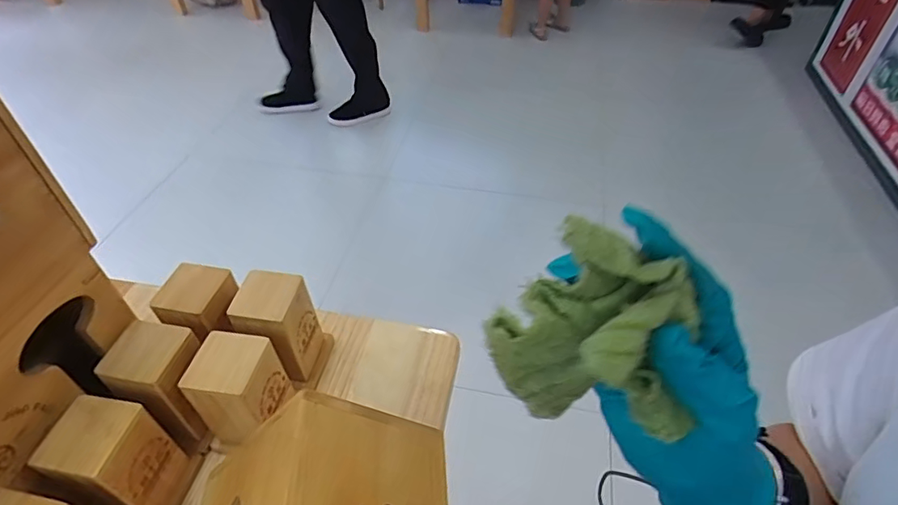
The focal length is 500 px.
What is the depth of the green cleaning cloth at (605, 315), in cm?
20.6
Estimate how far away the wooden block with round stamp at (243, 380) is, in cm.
33.7
